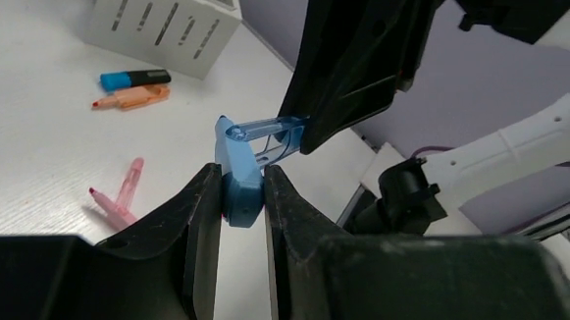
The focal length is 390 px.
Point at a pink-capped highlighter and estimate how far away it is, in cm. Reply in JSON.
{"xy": [120, 216], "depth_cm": 38.2}
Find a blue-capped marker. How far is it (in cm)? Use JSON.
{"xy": [113, 81], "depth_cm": 49.6}
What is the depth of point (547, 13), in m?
0.271
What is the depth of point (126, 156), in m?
0.453
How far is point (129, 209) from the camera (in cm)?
41.1
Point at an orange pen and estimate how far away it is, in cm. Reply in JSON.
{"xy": [139, 96], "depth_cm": 50.8}
